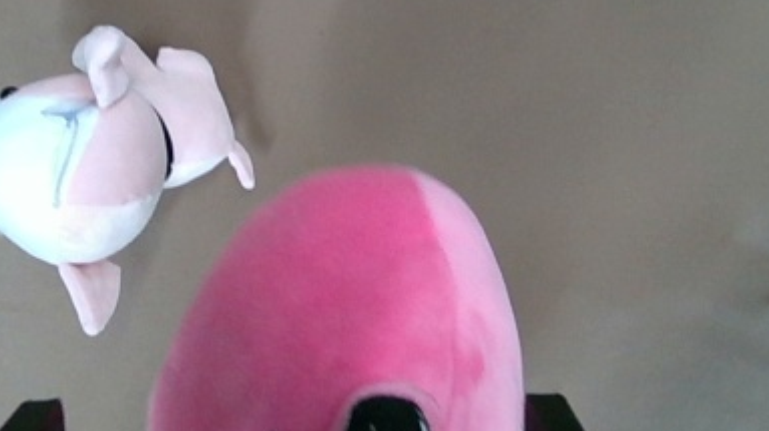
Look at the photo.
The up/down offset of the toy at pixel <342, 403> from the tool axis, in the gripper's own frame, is 0.9 inches down.
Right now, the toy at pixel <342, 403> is 2.1 inches from the gripper tips.
